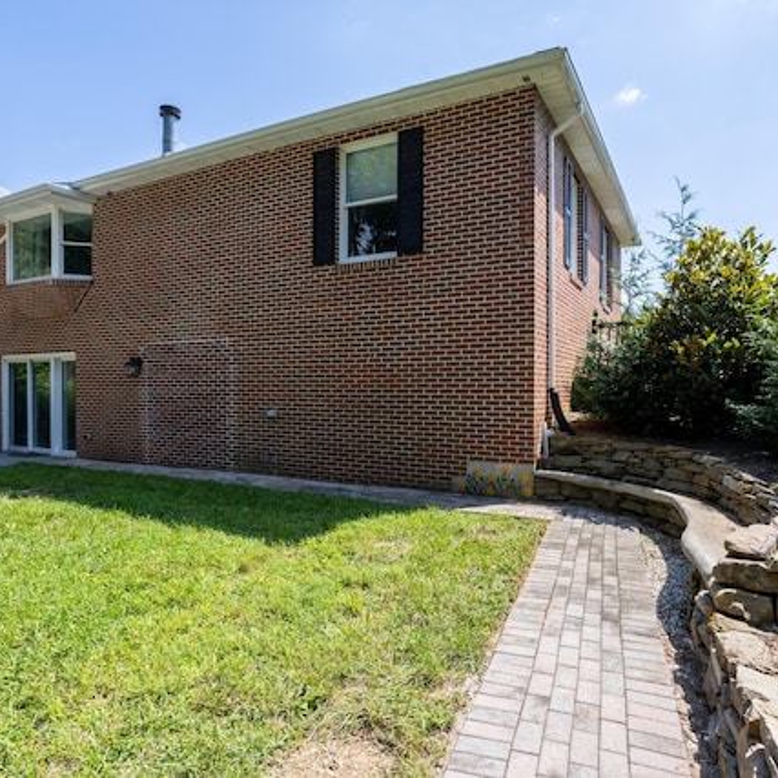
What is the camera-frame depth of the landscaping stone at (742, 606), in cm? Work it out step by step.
Opposite edges: (711, 597), (773, 612)
Real span across the view ≈ 31.3 cm
Apparent span = sqrt((773 - 711)^2 + (612 - 597)^2) = 64 px
Focal length ≈ 520 px
Distance from the camera = focal length * real span / apparent span = 520 * 31.3 / 64 = 254.3 cm
